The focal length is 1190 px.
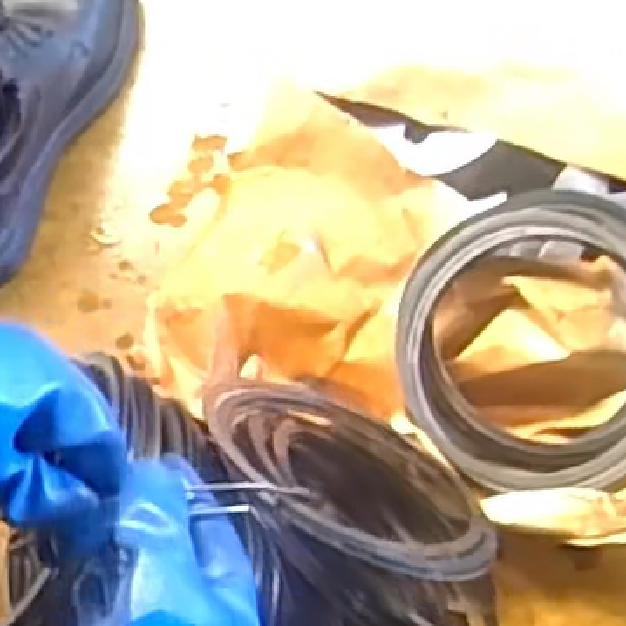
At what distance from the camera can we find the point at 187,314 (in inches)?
30.31

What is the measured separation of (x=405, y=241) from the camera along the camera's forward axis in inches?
31.67

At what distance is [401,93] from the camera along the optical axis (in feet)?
2.64

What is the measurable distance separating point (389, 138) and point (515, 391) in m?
0.19

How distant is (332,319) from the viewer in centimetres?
78.1

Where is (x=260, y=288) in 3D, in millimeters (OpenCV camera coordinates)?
(-35, -16, 799)

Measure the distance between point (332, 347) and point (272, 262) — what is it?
0.07 metres

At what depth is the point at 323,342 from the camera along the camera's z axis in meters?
0.78

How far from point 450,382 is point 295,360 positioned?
10.3cm

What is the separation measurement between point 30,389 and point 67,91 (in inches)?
13.87

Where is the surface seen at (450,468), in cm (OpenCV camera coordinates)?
(8.3, 9.4, 71.1)

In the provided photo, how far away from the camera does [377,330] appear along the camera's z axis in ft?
2.64

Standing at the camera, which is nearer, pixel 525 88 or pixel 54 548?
pixel 54 548

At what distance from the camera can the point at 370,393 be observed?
2.531 feet

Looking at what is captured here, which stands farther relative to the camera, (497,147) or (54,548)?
(497,147)

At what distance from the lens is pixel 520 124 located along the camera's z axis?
2.598 feet

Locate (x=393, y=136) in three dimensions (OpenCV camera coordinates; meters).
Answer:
(0.054, -0.118, 0.811)

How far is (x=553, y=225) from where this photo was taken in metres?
0.74

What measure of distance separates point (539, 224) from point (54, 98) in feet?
1.06

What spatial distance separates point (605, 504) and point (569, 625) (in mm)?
97
